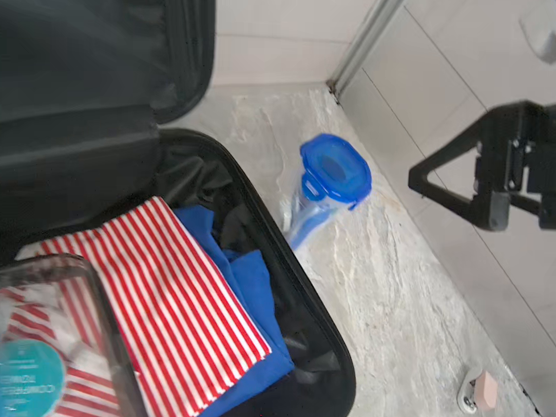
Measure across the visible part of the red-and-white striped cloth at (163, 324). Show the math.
Real span ≈ 19.9 cm
Opposite edges: (93, 229), (217, 397)
Span in the image = √((217 - 93)² + (397 - 229)²) = 209 px
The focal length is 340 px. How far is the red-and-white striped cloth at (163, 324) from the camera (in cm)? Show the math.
Depth = focal length · real span / span in the image = 340 · 19.9 / 209 = 32.4 cm
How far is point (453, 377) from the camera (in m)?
0.51
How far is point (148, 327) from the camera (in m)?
0.32
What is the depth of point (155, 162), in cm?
37.5
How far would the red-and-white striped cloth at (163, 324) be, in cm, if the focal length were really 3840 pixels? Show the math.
Depth = focal length · real span / span in the image = 3840 · 19.9 / 209 = 365.6 cm
